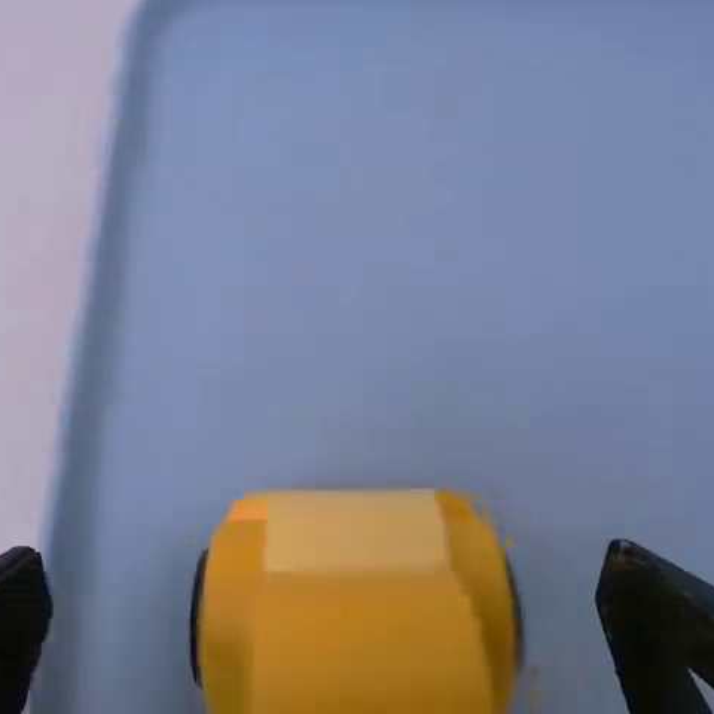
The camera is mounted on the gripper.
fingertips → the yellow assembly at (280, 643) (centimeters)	1.2
